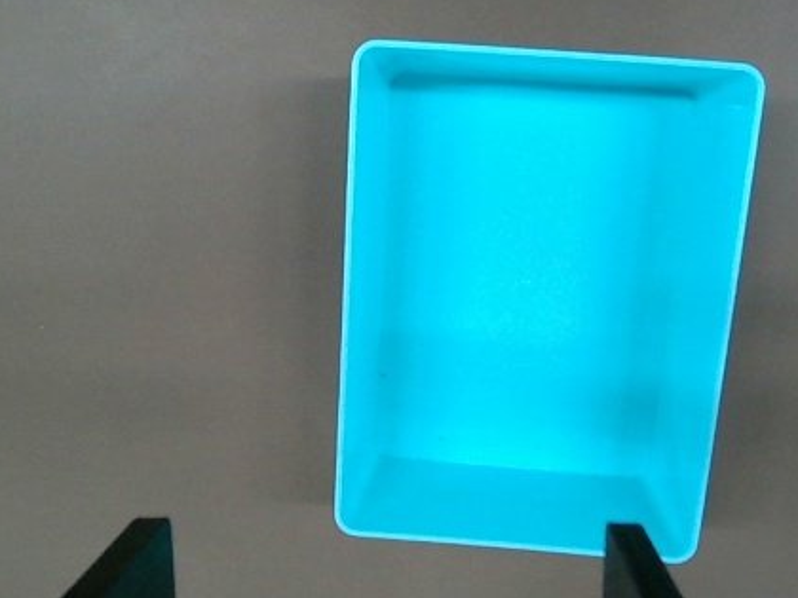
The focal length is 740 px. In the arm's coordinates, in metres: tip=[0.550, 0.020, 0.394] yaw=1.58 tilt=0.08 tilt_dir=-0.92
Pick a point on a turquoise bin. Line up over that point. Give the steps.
Turquoise bin: pixel (546, 200)
Going straight down, the gripper lands at: (459, 263)
Offset right in the image ≈ 0.063 m
Offset up in the image ≈ 0.046 m
Image right, in the arm's axes = (cos(yaw), sin(yaw)) = (cos(1.58), sin(1.58)) = (-0.009, 1.000)
Image up, in the arm's axes = (-sin(yaw), cos(yaw)) = (-1.000, -0.009)
Move = offset right × image right + offset up × image up = 0.063 × (-0.009, 1.000) + 0.046 × (-1.000, -0.009) = (-0.047, 0.063) m
Target = tip + move = (0.550, 0.020) + (-0.047, 0.063) = (0.503, 0.083) m
Distance to move = √((-0.047)² + 0.063²) = 0.079 m
Lined up before the move (within 0.02 m)? 0.079 ≥ 0.02, so no
